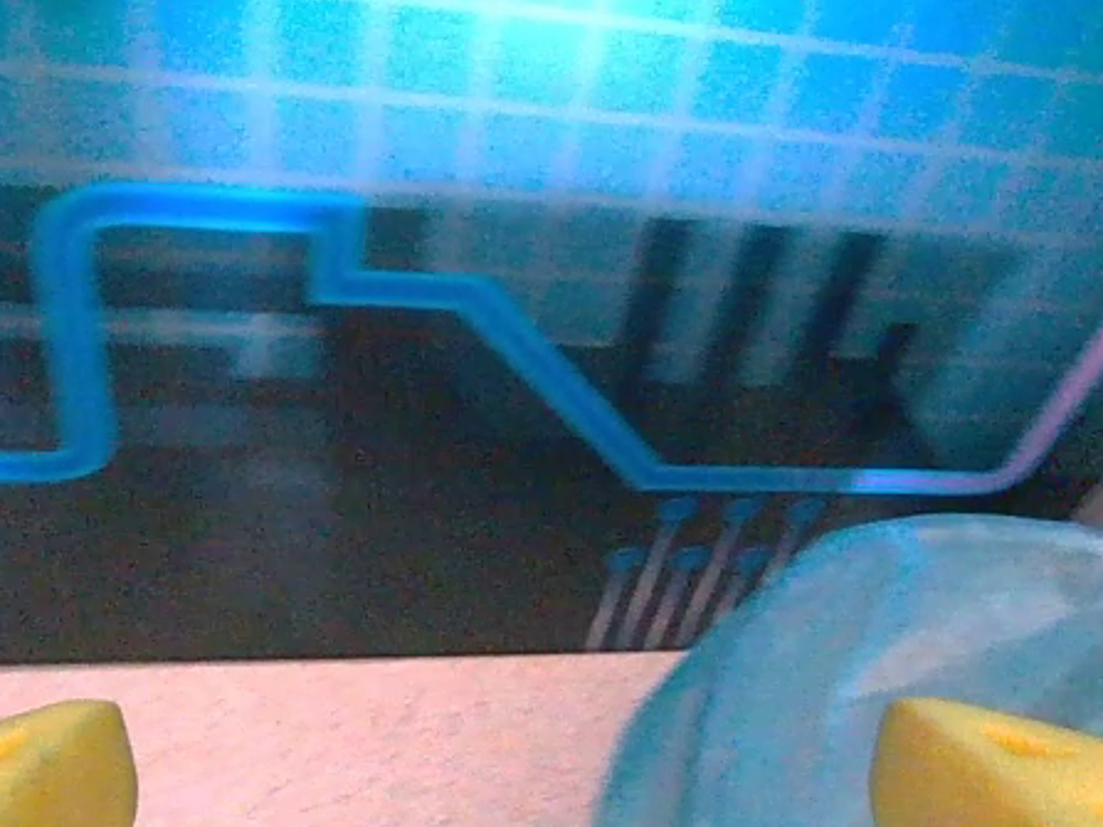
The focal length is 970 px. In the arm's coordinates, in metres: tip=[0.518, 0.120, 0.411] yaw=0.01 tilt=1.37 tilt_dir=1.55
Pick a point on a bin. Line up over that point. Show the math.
Bin: pixel (855, 603)
Going straight down, the gripper lands: below the picture
Gap right in the picture ≈ 0.121 m
Gap up in the picture ≈ 0.128 m
Picture right, in the arm's axes = (cos(yaw), sin(yaw)) = (cos(0.01), sin(0.01)) = (1.000, 0.010)
Picture up, in the arm's axes = (-sin(yaw), cos(yaw)) = (-0.010, 1.000)
Move = gap right × picture right + gap up × picture up = 0.121 × (1.000, 0.010) + 0.128 × (-0.010, 1.000) = (0.120, 0.129) m
Target = tip + move = (0.518, 0.120) + (0.120, 0.129) = (0.638, 0.249) m
Distance to move = √(0.120² + 0.129²) = 0.176 m
Lined up before moving (within 0.02 m)? 0.176 ≥ 0.02, so no
